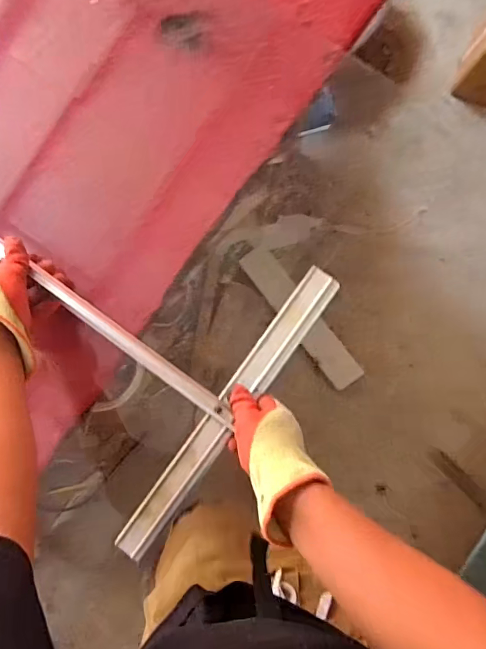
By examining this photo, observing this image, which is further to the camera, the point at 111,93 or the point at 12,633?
the point at 111,93

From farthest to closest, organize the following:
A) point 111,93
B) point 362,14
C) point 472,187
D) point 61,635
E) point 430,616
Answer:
point 111,93, point 472,187, point 61,635, point 362,14, point 430,616

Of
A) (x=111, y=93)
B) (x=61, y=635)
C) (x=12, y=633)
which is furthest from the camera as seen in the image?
(x=111, y=93)

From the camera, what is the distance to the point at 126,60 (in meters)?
2.330

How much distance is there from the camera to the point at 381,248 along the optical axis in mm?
1499

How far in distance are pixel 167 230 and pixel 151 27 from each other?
0.984 meters

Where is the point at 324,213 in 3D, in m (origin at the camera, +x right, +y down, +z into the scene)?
(0.262, -0.377, 1.596)

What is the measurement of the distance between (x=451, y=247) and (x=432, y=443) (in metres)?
0.644

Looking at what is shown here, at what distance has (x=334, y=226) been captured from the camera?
1470 mm

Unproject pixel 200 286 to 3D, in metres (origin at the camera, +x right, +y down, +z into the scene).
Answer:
(-0.150, -0.116, 1.390)

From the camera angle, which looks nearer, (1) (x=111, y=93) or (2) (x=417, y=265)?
(2) (x=417, y=265)

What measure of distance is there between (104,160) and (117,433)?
1.827 m

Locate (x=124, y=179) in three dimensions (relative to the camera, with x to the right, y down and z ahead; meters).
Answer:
(-0.725, -0.849, 2.522)

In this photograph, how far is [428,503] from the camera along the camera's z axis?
1413mm

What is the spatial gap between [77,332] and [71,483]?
762mm

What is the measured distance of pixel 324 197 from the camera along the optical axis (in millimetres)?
1594

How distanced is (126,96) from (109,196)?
1.750 ft

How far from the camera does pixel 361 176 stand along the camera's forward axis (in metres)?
1.585

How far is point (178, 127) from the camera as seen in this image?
2.376 metres

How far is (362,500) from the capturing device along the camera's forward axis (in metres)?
1.387

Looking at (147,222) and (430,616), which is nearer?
(430,616)

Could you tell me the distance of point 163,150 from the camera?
2438 millimetres

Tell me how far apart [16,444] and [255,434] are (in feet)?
0.822
